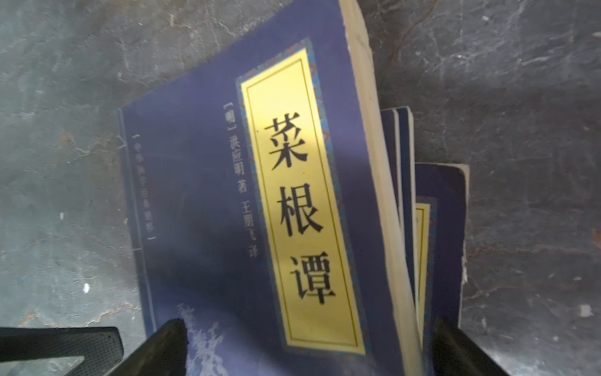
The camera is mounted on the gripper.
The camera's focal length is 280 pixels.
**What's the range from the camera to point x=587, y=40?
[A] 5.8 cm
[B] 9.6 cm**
B

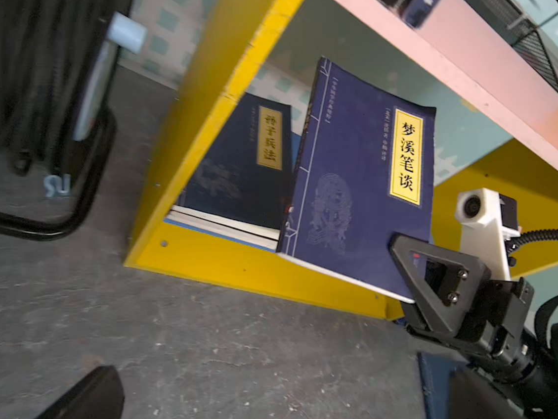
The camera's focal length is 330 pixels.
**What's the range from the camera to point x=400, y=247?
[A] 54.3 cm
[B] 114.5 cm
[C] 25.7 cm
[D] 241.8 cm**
C

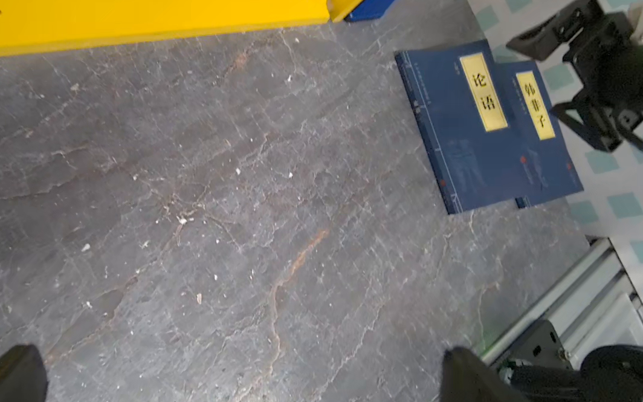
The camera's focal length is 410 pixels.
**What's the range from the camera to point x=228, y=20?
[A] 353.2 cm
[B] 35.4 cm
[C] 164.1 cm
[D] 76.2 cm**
B

